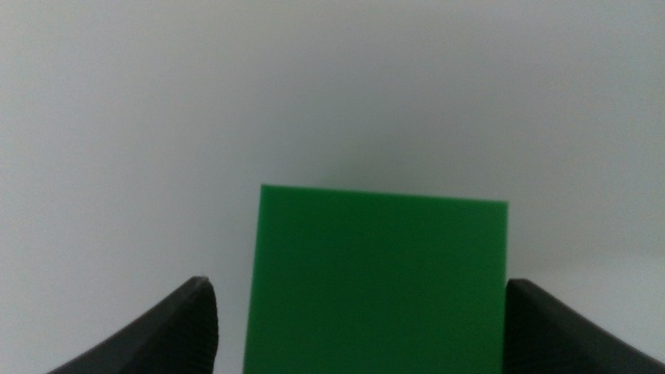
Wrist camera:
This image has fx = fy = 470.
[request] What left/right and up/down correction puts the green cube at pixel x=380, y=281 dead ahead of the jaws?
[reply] Roughly 0.4 centimeters to the right and 1.7 centimeters up.
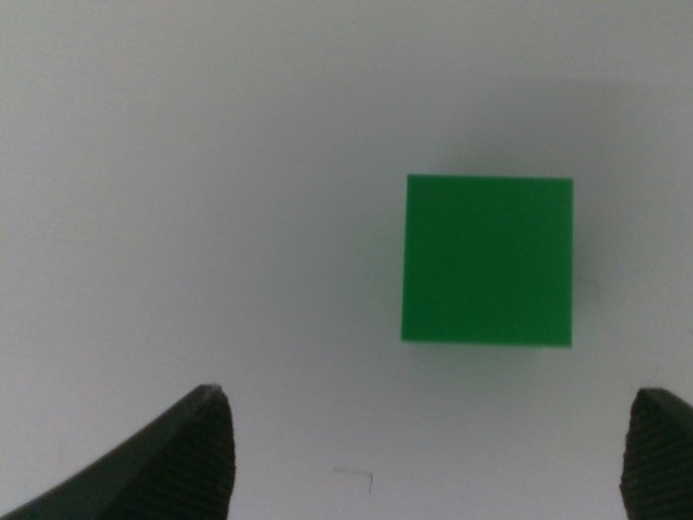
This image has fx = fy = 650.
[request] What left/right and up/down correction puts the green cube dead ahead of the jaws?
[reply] Roughly 2.0 centimeters to the right and 0.6 centimeters up.
